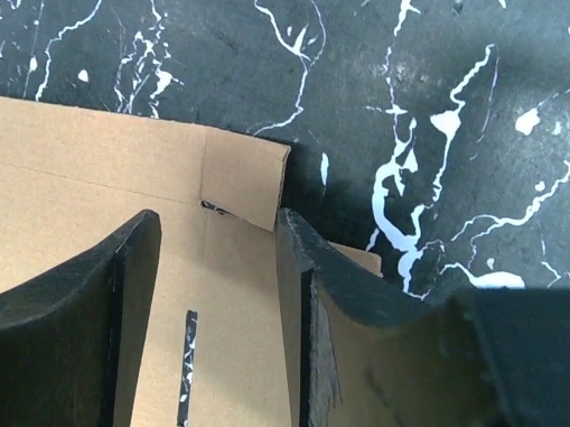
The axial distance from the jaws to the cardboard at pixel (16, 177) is 49 mm.
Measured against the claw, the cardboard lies left.
